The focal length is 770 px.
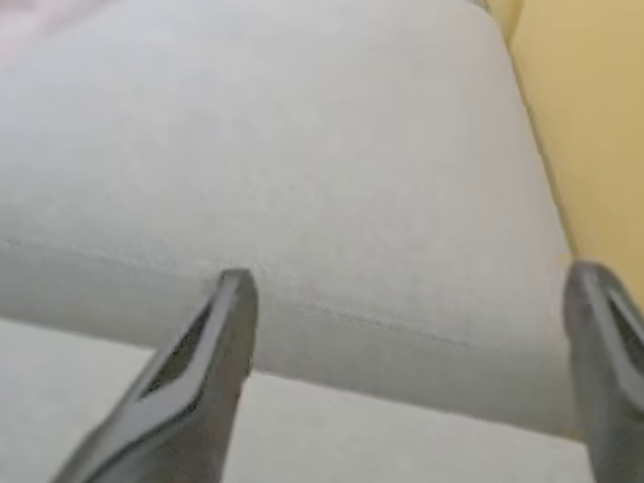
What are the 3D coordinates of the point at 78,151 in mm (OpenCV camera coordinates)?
(-177, -66, 585)

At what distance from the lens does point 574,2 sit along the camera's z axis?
1.018 m

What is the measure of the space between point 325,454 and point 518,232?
13.53 inches

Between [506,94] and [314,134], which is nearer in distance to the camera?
[314,134]

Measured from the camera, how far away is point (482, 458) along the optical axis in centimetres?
38.1

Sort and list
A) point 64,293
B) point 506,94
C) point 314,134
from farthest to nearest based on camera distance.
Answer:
1. point 506,94
2. point 314,134
3. point 64,293

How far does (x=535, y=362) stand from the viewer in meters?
0.543

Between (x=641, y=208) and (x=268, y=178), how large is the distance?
29.7 cm

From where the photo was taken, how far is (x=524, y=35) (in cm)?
129.8

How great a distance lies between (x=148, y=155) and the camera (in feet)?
1.953

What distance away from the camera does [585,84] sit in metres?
0.852

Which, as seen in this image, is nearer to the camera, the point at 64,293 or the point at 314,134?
the point at 64,293

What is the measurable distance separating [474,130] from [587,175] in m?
0.130

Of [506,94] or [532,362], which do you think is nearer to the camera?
[532,362]

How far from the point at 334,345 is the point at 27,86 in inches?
13.87

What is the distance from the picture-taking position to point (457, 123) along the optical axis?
0.803 metres

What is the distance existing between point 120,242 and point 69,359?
0.533 feet

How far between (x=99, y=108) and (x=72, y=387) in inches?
13.18

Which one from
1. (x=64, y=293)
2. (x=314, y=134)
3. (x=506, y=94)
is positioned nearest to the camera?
(x=64, y=293)

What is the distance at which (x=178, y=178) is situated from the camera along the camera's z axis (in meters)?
0.579

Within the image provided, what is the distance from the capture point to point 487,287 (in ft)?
1.854

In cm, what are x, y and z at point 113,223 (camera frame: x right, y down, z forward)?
(-14.0, -1.2, 53.9)

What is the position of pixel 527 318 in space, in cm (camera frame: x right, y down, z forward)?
(15.2, 5.7, 55.7)
